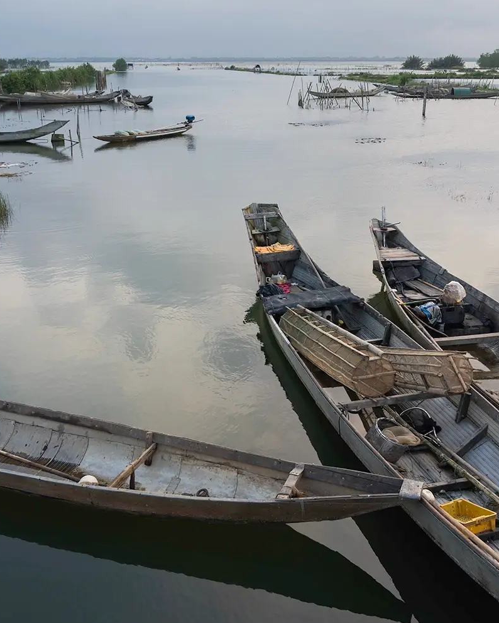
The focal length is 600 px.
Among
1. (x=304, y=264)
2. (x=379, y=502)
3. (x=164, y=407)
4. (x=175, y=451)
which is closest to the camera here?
(x=379, y=502)

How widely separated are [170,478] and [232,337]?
6403 mm

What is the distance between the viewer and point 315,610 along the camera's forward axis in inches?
281

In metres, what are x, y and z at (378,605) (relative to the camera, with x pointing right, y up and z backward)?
(1.60, -3.66, -7.14)

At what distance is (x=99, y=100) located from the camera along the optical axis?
70965 mm

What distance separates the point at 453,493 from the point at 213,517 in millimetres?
3274

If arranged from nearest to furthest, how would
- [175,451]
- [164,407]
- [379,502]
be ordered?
[379,502], [175,451], [164,407]

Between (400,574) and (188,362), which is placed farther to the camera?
(188,362)

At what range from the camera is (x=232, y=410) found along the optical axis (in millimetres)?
11534

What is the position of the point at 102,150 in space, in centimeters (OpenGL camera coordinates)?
(-991, 1087, -4170)

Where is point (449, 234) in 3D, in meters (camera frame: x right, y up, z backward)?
(7.22, 2.77, -21.47)

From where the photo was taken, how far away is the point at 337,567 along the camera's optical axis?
7.74 metres

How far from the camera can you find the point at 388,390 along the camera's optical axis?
953cm

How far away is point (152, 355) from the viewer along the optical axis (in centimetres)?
1376

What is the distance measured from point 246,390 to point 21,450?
4546 millimetres

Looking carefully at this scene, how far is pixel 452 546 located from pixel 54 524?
560cm

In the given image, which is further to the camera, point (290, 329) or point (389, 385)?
point (290, 329)

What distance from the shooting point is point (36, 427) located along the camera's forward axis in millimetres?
9629

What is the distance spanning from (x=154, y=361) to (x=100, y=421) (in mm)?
4391

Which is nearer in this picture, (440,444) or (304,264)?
(440,444)

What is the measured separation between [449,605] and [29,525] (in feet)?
19.6

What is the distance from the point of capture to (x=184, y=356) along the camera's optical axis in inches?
540

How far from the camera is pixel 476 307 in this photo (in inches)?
510
